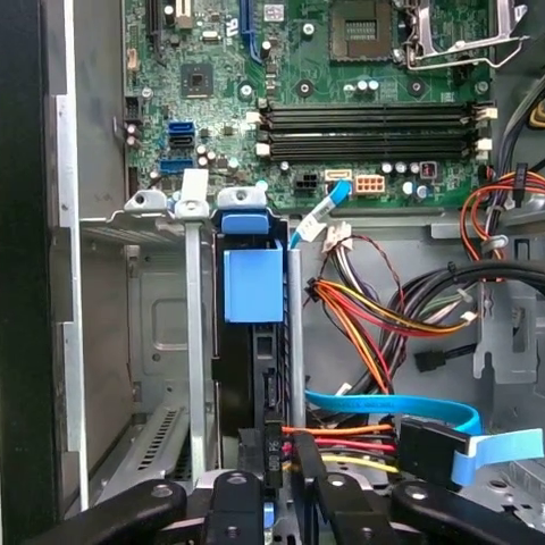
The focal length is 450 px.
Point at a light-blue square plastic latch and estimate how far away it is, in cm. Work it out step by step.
Pixel: (252, 271)
Endpoints: (253, 250), (253, 323)
Apparent size = 323 - 250 = 73 px
Actual size ≈ 2.6 cm
Depth = focal length × actual size / apparent size = 450 × 2.6 / 73 = 16.0 cm
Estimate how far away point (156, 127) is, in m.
0.298
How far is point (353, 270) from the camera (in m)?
0.284
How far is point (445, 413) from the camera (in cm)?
17.2
